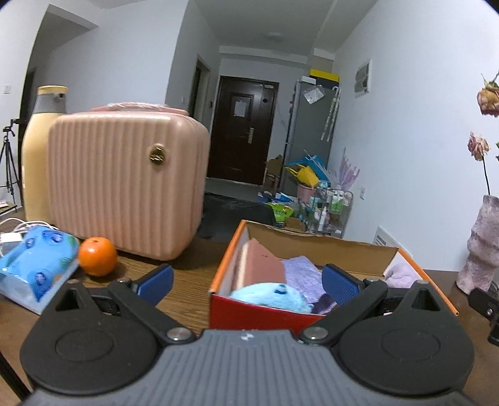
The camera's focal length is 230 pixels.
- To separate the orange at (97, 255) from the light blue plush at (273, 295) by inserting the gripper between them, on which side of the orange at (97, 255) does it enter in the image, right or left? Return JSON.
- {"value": "right"}
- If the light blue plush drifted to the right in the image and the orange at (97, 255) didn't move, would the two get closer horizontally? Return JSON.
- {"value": "no"}
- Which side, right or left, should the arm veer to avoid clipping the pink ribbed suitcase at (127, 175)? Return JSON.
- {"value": "right"}
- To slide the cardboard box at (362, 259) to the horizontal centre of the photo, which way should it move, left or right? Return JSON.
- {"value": "left"}
